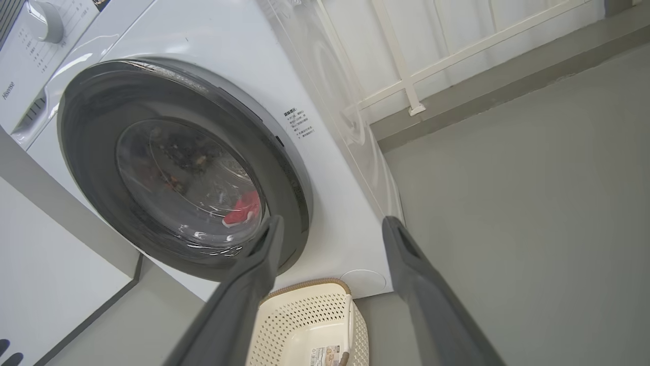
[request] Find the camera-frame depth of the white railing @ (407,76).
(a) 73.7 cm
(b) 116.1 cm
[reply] (b)
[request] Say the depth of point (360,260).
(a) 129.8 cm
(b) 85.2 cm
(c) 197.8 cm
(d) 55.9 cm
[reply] (d)
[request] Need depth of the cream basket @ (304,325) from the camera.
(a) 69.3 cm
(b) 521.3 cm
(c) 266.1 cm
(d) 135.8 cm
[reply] (a)
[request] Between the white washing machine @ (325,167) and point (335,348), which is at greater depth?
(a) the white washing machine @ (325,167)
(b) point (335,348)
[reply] (b)
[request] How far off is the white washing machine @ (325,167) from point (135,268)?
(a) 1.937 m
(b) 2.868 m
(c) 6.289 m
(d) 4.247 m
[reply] (a)
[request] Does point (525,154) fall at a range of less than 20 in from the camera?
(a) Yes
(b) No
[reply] (b)
